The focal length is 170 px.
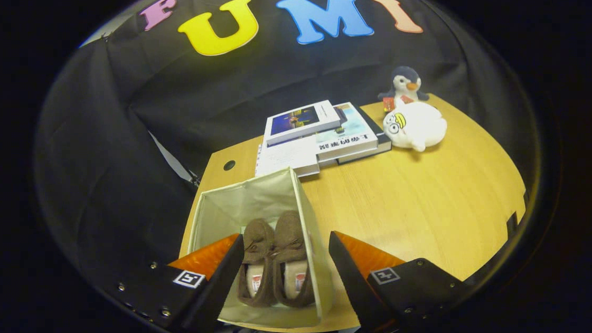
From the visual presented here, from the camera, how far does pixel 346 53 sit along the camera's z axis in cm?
54.9

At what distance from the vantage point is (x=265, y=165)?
1.473 ft

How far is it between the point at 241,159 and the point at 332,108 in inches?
15.65

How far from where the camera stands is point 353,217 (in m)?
0.347

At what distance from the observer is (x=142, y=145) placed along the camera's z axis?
62.1 centimetres

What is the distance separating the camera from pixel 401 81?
0.396m

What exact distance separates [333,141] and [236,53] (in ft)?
1.867

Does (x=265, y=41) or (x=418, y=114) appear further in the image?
(x=265, y=41)

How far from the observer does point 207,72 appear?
565mm

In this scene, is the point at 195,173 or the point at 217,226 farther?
the point at 195,173

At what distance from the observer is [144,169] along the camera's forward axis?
619 mm

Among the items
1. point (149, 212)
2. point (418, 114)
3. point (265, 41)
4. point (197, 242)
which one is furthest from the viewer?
point (149, 212)

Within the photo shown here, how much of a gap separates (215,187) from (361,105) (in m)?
0.756

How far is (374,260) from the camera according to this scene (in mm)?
91

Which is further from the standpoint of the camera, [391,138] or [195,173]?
[195,173]

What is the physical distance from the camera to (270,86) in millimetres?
659

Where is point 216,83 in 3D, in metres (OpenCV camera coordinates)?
(-0.335, -0.417, 0.610)

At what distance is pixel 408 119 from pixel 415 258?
0.380m

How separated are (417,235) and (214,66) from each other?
0.918 metres

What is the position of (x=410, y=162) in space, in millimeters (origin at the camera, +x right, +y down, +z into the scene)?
(302, -12, 388)

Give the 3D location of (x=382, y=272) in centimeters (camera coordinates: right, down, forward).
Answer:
(4.9, 6.6, 6.9)

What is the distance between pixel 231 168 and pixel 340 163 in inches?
15.87

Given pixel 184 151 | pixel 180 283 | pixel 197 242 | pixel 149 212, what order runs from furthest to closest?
pixel 184 151
pixel 149 212
pixel 197 242
pixel 180 283
